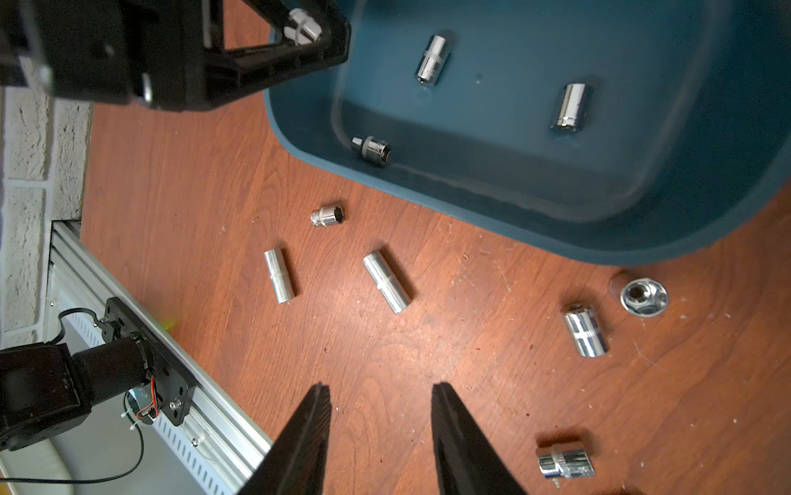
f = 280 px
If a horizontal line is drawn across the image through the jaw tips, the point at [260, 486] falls below it.
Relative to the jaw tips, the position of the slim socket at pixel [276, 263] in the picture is higher.
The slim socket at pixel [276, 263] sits 8 inches from the gripper's fingertips.
